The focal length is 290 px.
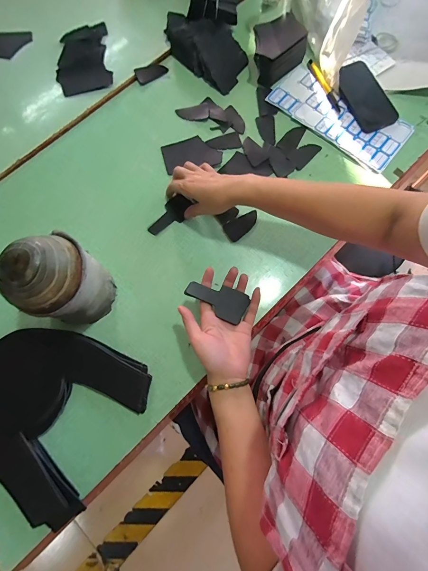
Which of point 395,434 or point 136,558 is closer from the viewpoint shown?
point 395,434

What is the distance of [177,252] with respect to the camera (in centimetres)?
49.7

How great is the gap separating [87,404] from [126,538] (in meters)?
0.90

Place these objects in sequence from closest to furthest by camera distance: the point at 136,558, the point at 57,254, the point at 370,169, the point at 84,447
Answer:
the point at 57,254
the point at 84,447
the point at 370,169
the point at 136,558

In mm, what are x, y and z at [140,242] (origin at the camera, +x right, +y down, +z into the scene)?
(-129, -75, 502)

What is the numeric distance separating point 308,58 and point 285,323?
542 millimetres

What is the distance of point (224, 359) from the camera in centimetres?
38.2

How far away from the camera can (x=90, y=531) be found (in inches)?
39.74

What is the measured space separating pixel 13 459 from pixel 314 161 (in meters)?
0.68

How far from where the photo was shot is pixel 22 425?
414 mm

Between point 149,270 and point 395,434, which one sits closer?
point 395,434

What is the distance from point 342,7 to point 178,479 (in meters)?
1.38

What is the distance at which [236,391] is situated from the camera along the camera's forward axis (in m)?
0.38

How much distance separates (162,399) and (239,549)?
0.20 meters

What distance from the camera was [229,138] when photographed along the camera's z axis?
55.0cm

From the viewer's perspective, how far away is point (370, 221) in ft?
1.19

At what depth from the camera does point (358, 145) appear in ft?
1.76

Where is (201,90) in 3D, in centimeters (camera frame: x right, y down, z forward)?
(-2.5, -39.6, 58.2)

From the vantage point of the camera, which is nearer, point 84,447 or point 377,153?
point 84,447

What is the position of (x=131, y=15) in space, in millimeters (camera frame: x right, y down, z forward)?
(-180, -588, 625)

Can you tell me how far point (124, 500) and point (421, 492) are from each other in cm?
117.3

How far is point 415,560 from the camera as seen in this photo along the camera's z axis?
0.477ft

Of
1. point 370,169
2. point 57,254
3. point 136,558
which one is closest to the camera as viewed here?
point 57,254
